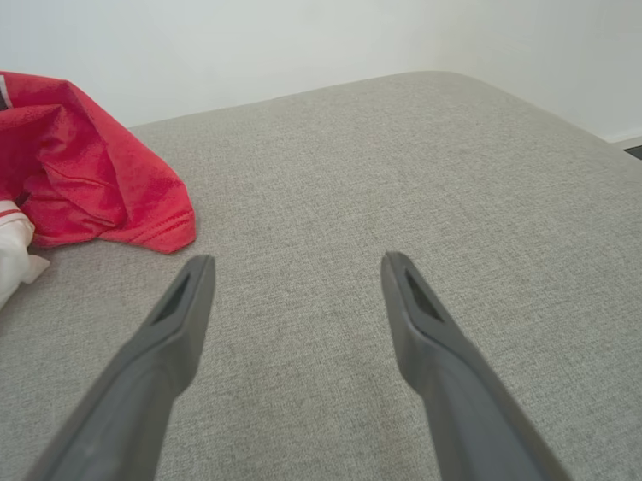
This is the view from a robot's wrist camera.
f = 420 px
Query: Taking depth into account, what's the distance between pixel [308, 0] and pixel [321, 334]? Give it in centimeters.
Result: 52.7 cm.
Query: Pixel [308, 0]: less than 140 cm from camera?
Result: Yes.
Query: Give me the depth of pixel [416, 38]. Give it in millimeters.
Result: 633 mm.
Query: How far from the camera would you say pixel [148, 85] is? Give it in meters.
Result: 0.585 m.
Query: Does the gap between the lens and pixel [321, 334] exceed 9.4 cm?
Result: Yes.
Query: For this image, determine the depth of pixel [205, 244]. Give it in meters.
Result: 0.251 m.
